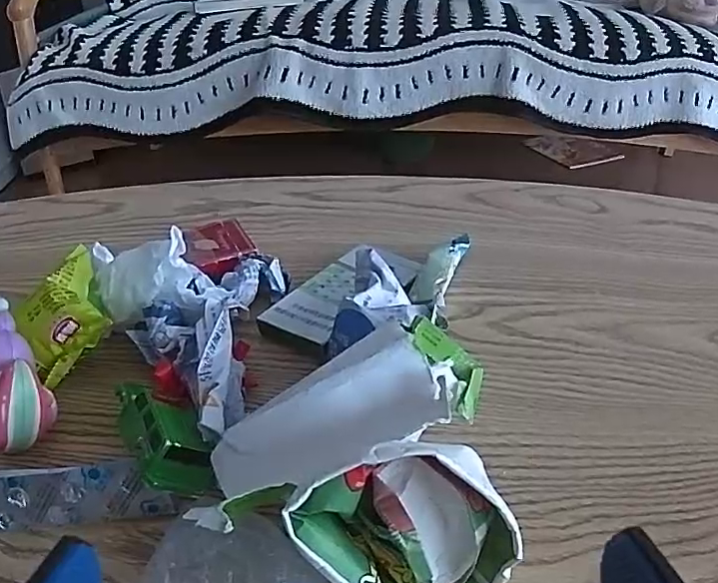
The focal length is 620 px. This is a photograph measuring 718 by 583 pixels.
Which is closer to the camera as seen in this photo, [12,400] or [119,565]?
[119,565]

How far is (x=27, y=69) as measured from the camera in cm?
111.6

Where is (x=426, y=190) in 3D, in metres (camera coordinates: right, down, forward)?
(0.057, -0.086, 0.513)

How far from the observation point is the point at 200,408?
0.898 feet

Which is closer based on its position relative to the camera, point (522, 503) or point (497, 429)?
point (522, 503)

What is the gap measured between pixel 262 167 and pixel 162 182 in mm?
282

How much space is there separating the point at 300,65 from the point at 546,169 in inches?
32.36

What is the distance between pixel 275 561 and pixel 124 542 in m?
0.088

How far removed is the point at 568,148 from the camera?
1706 millimetres

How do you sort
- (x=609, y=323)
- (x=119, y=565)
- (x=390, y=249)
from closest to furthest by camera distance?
(x=119, y=565), (x=609, y=323), (x=390, y=249)

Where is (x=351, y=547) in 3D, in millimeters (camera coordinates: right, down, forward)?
(-3, 92, 207)

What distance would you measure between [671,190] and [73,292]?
62.89 inches

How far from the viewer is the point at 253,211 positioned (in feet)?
1.625

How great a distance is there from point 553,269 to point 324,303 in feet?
0.536

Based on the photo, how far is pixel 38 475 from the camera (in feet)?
0.785

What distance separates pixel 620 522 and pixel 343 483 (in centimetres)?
13.9

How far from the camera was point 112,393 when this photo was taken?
329 millimetres

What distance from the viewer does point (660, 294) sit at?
38.2 cm

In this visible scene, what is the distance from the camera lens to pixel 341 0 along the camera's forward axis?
1.179 meters

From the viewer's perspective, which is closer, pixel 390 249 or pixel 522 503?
pixel 522 503

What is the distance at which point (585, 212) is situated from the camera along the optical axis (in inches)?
18.79

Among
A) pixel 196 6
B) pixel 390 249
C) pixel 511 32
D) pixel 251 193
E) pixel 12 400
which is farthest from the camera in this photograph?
pixel 196 6

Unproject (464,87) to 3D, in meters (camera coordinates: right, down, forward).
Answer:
(0.189, -0.372, 1.053)
